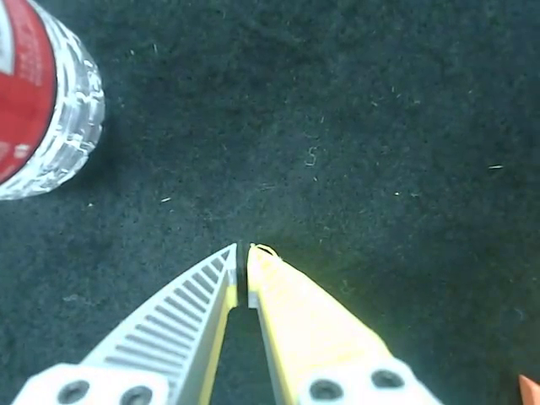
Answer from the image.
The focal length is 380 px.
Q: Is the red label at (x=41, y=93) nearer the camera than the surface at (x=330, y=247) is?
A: yep
